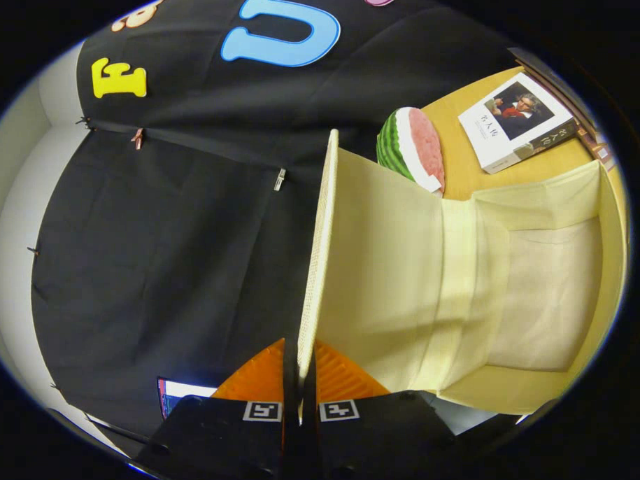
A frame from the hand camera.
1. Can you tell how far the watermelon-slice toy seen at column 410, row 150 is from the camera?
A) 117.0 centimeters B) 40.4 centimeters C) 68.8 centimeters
B) 40.4 centimeters
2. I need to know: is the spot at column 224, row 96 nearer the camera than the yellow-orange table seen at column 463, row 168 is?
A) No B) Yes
A) No
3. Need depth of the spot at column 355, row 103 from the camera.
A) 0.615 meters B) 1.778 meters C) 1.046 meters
A) 0.615 meters
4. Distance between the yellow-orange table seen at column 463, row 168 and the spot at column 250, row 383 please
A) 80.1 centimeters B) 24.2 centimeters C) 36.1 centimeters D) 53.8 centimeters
D) 53.8 centimeters
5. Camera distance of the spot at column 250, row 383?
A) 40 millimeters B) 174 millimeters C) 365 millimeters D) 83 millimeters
D) 83 millimeters
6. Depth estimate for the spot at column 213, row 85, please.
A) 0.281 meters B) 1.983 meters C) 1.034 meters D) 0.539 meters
D) 0.539 meters
